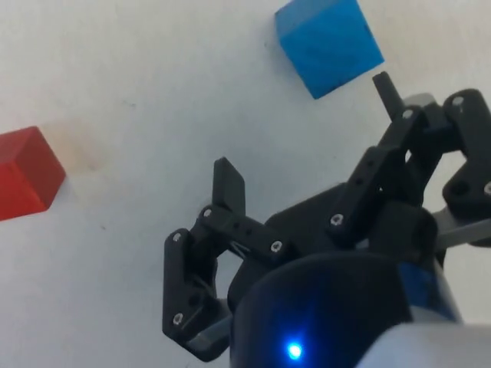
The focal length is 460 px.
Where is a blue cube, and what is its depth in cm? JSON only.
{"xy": [326, 37], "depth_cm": 28.0}
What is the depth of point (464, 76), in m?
0.352
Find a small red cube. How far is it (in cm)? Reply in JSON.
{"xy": [31, 170], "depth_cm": 35.6}
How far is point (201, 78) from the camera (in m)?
0.351
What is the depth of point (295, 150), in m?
0.392
